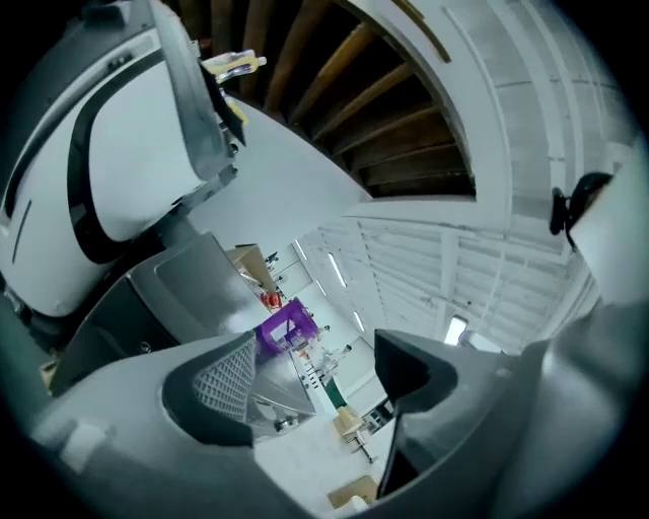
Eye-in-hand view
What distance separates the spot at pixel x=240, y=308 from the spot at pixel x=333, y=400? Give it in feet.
Just about 20.0ft.
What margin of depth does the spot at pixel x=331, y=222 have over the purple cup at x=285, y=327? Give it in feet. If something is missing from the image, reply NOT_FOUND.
Just about 10.8ft.
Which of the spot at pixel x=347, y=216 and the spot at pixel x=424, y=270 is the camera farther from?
That would be the spot at pixel x=347, y=216.
